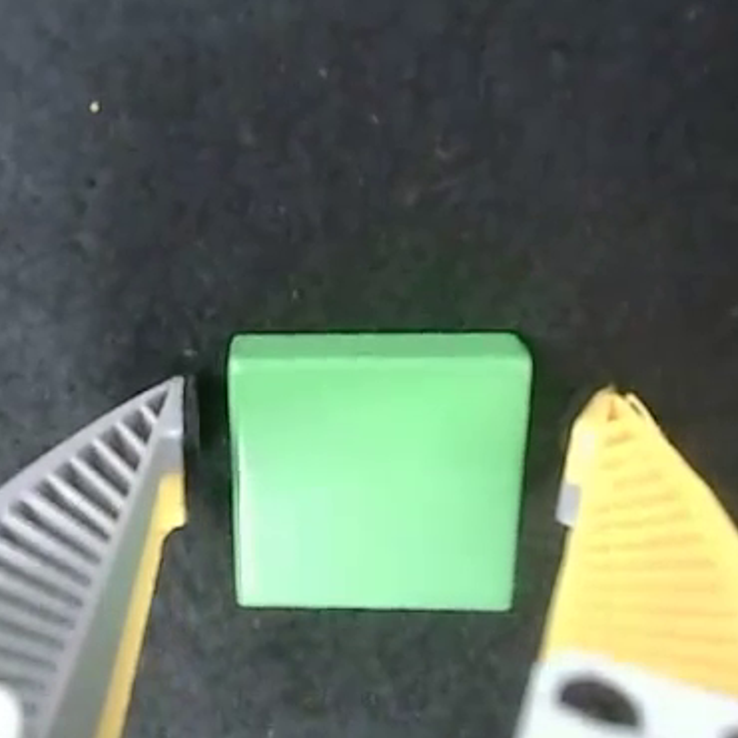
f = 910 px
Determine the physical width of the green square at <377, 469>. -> approx. 3.6 cm
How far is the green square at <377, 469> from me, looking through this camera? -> approx. 11.5 cm
